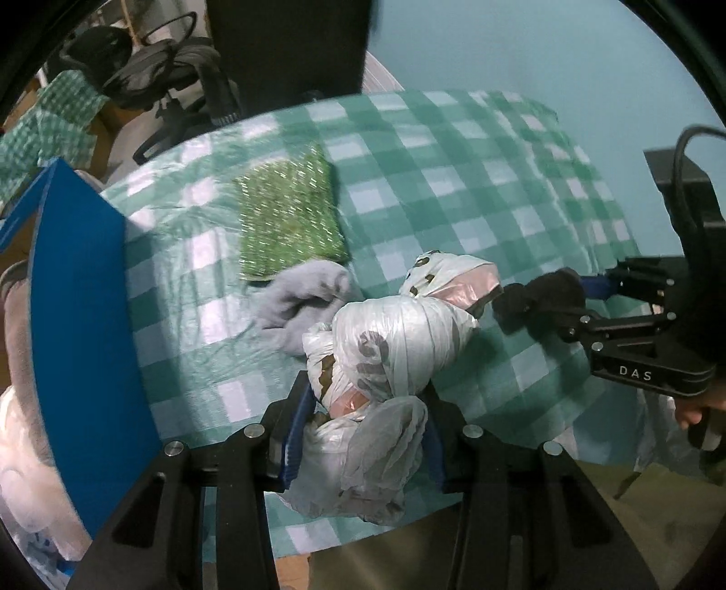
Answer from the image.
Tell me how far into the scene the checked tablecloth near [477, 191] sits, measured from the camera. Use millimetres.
222

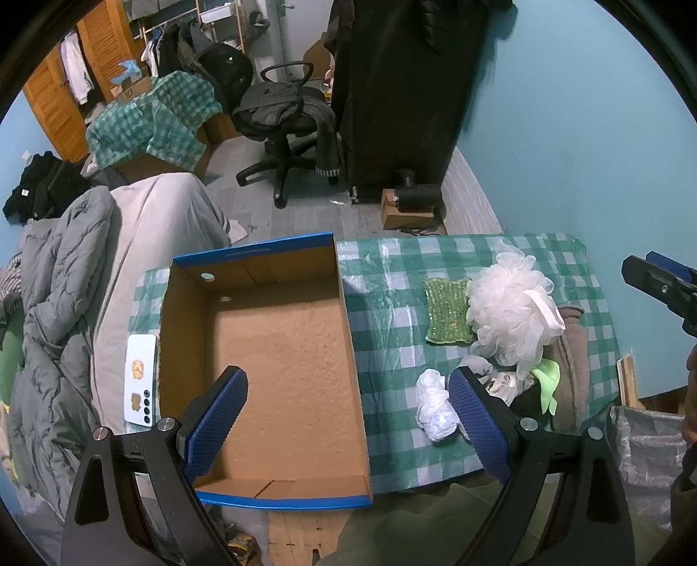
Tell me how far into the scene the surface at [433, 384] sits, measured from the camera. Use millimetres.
335

